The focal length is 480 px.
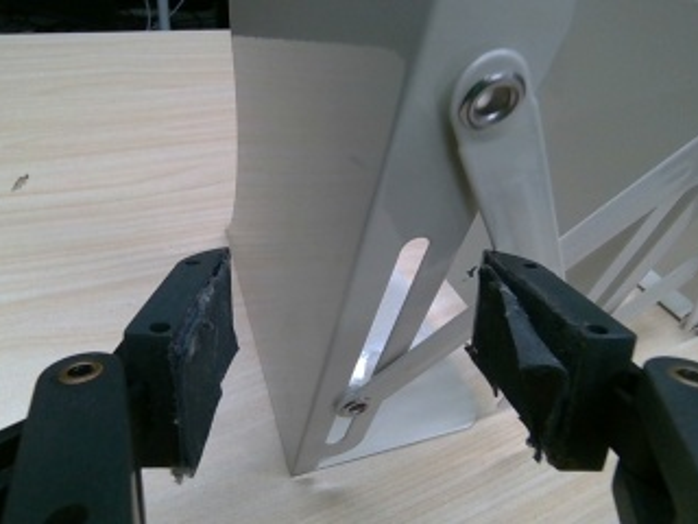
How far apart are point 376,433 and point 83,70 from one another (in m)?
0.35

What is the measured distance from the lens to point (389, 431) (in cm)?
19.4

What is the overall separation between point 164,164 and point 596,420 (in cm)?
27.8

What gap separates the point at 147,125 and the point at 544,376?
31.6 cm

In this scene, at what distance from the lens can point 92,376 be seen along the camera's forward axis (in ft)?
0.21

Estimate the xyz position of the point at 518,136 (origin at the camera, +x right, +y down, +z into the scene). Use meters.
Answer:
(0.026, -0.020, 0.076)

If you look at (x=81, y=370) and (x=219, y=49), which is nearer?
(x=81, y=370)

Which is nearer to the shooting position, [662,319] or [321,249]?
[321,249]

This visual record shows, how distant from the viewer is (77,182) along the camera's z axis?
0.27 meters

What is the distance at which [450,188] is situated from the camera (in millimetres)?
83

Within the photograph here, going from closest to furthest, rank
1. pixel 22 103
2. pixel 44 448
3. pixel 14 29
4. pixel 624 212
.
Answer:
pixel 44 448
pixel 624 212
pixel 22 103
pixel 14 29

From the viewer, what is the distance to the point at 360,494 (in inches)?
6.86

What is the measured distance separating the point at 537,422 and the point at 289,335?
9.3 centimetres

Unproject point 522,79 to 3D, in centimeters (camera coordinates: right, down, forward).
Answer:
(2.5, -2.6, 6.9)

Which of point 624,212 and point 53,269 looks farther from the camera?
point 53,269

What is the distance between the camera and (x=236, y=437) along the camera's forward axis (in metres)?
0.18

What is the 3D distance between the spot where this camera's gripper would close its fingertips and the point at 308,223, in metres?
0.02

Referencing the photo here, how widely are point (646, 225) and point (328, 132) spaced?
0.12 m

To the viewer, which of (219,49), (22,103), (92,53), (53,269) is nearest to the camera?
(53,269)

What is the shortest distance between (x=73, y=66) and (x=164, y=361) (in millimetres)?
385

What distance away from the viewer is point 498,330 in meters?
0.09

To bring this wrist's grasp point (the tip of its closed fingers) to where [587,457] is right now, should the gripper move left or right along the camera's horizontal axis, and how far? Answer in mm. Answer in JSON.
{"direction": "right", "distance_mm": 36}

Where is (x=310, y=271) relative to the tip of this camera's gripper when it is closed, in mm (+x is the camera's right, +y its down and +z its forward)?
(-11, -5, 4)

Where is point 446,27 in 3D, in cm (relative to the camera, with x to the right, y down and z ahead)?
(1.2, -3.0, 6.2)

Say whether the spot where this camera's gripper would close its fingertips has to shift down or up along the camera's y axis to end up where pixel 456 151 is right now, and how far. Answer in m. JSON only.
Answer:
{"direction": "up", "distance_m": 0.025}

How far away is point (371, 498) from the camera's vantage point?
0.17 meters

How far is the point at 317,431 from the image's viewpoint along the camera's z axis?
5.92 inches
